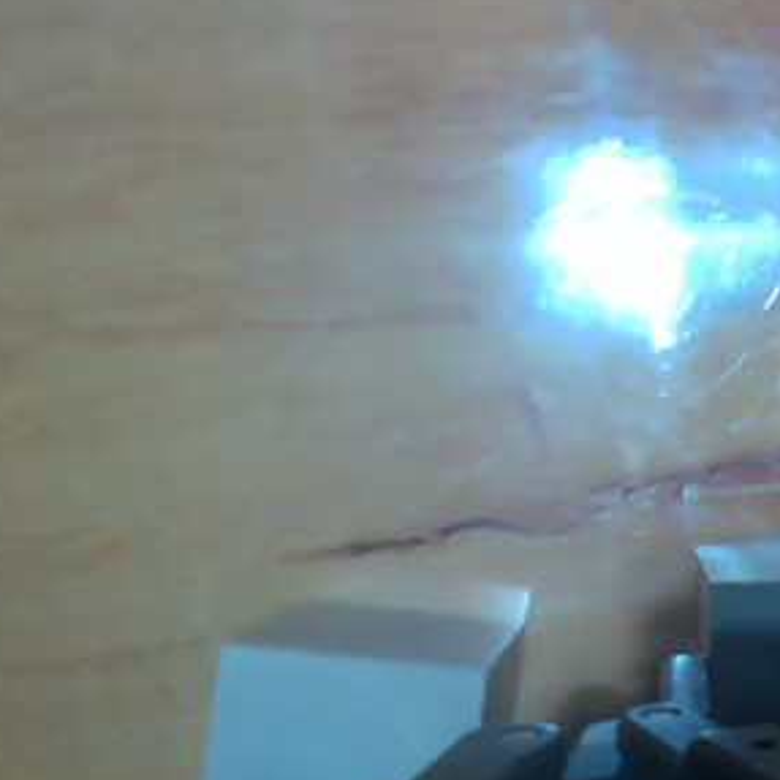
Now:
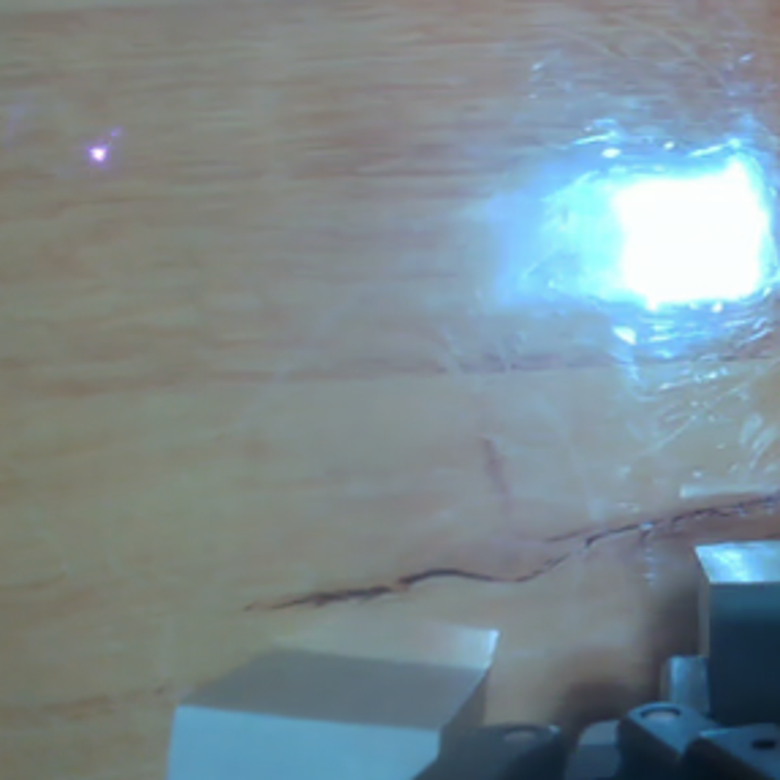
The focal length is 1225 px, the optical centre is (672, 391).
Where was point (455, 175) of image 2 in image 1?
[494, 124]
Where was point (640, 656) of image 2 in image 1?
[675, 611]
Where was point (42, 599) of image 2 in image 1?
[77, 547]
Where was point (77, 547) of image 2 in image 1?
[113, 495]
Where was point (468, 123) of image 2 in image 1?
[507, 72]
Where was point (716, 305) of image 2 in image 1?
[755, 257]
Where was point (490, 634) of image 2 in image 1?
[522, 593]
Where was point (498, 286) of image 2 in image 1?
[535, 235]
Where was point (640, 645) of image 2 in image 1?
[676, 599]
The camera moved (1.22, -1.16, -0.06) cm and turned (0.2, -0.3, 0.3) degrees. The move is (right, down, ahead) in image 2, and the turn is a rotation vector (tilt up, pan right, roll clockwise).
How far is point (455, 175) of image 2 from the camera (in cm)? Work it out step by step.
Match in image 1: (494, 124)
Lens distortion: small
With the camera's turn undone = (494, 124) rotated by (-0.2, 0.3, -0.3) degrees = (499, 130)
Disparity in y = 130 - 175 = -45 px
Pixels from centre = 130 - 391 = -261 px
Depth = (focal length * move down - pixels from centre * move ahead) / disparity = (1225 * (-1.16) - (-261) * (-0.06)) / (-45) = (-1421 - 15.66) / (-45) = -1436.66 / (-45) = 31.9 cm
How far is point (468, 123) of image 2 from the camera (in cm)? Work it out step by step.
Match in image 1: (507, 72)
Lens distortion: small
With the camera's turn undone = (507, 72) rotated by (-0.2, 0.3, -0.3) degrees = (512, 78)
Disparity in y = 78 - 123 = -45 px
Pixels from centre = 78 - 391 = -313 px
Depth = (focal length * move down - pixels from centre * move ahead) / disparity = (1225 * (-1.16) - (-313) * (-0.06)) / (-45) = (-1421 - 18.78) / (-45) = -1439.78 / (-45) = 32.0 cm
